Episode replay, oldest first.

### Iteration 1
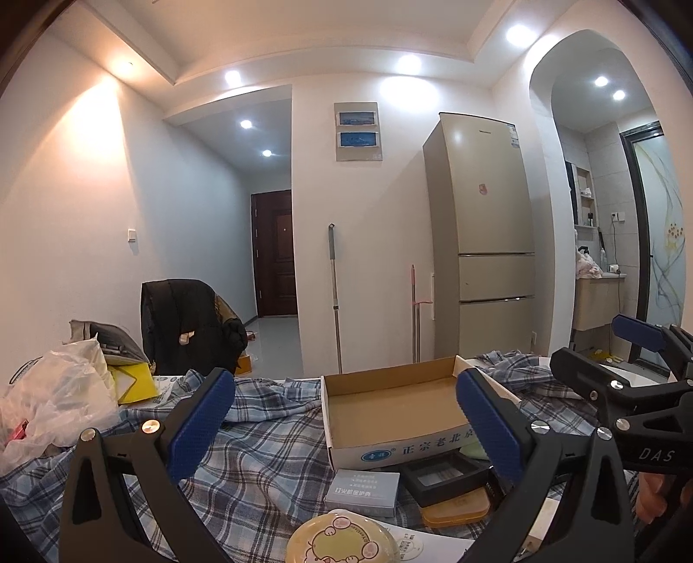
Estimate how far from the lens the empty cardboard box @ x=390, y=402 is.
384 mm

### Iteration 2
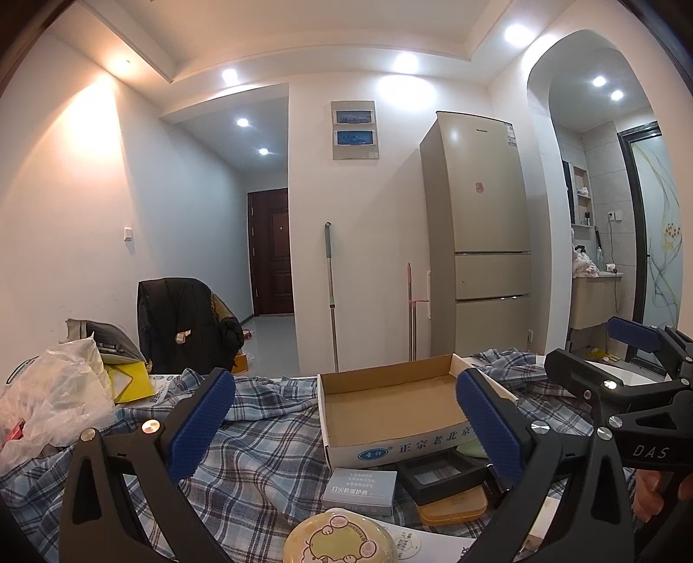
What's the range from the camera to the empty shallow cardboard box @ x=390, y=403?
376 mm
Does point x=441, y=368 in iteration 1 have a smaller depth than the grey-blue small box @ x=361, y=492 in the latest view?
no
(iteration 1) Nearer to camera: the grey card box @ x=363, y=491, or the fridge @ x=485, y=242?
the grey card box
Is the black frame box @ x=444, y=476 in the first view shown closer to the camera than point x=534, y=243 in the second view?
yes
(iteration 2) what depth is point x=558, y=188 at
1282 mm
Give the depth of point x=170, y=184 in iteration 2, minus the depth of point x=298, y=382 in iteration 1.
1551 mm
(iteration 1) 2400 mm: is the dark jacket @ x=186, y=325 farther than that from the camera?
no
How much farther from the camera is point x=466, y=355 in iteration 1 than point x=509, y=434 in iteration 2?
1287 mm
